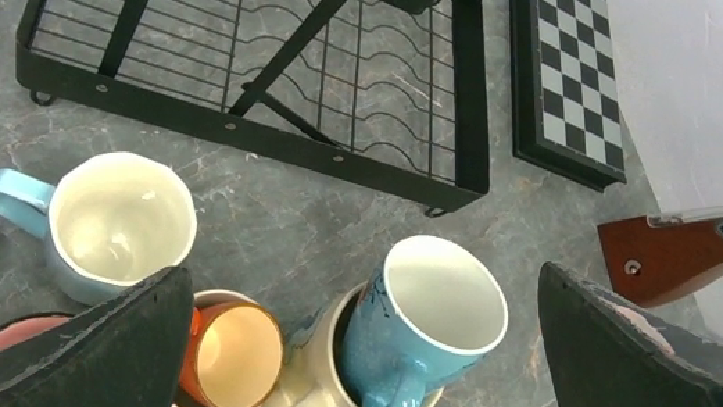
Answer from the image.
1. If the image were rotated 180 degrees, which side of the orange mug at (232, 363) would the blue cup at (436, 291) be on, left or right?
left
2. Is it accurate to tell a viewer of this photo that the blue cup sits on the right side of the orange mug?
yes
